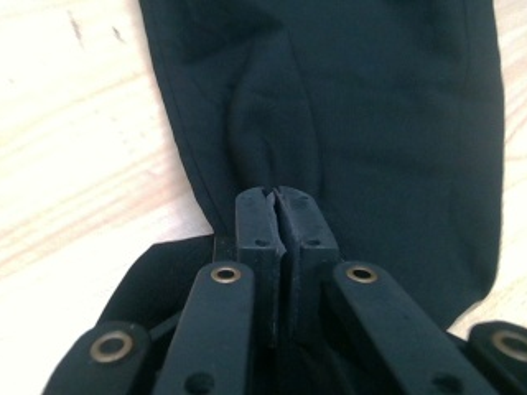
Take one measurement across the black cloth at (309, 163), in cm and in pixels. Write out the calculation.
Physical size ≈ 13.6 cm
Endpoints: (183, 163), (501, 163)
Apparent size = 501 − 183 = 318 px
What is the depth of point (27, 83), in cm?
19.1
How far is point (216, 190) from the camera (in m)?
0.149
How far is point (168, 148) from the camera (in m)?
0.165
